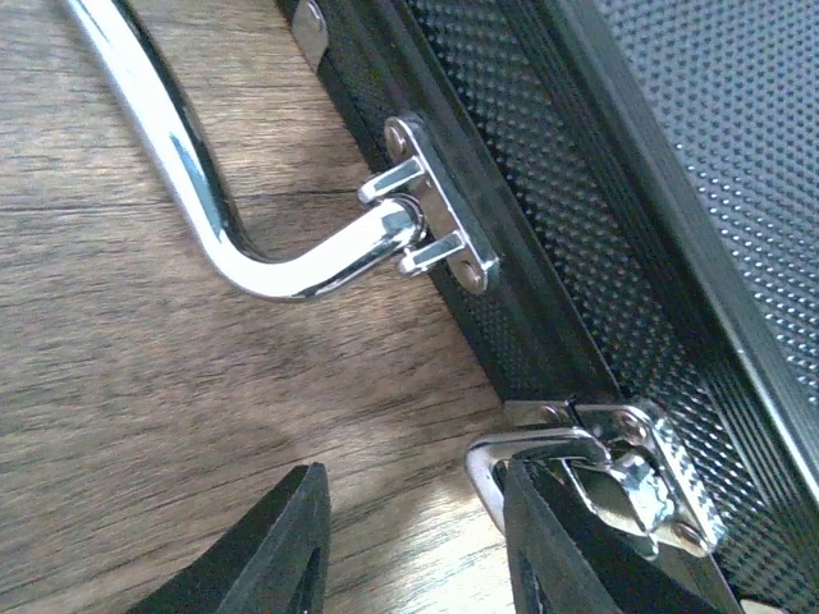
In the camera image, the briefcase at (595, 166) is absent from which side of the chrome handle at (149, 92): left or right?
Left.

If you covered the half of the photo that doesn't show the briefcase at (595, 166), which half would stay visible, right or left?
Right.

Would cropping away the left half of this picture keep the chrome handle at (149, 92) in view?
No.

